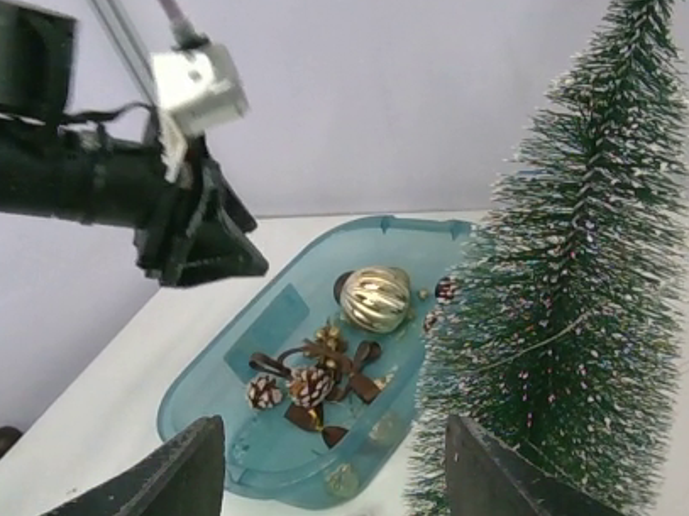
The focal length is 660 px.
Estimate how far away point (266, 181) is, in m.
1.067
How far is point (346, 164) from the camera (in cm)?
95.7
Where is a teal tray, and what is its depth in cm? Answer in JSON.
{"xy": [280, 477], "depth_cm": 56.1}
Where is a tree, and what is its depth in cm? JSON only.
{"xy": [554, 349], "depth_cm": 24.8}
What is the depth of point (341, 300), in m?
0.734
